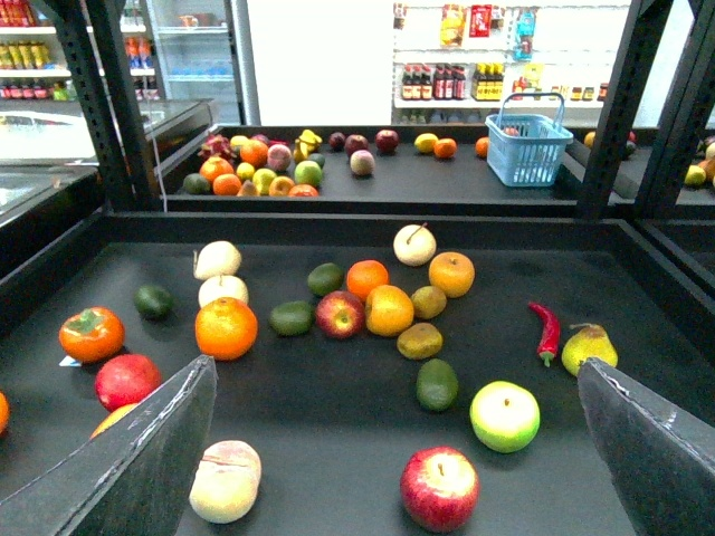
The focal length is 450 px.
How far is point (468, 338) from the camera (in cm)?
76.0
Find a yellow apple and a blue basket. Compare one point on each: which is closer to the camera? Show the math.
Yellow apple: at (453, 274), depth ≈ 85.3 cm
Blue basket: at (530, 147), depth ≈ 133.9 cm
Depths: 85.3 < 133.9
Closer to the camera: yellow apple
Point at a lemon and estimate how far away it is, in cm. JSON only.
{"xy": [427, 143], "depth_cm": 170.5}
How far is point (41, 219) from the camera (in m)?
0.90
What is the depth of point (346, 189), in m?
1.39
